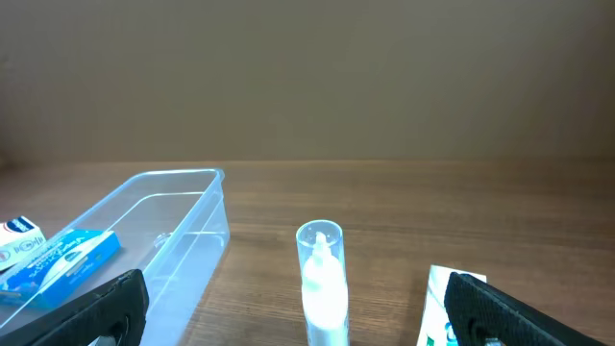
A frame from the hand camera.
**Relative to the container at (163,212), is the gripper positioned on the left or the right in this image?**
right

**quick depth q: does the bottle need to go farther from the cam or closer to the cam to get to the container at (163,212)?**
farther

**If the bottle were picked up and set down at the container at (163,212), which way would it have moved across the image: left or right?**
left

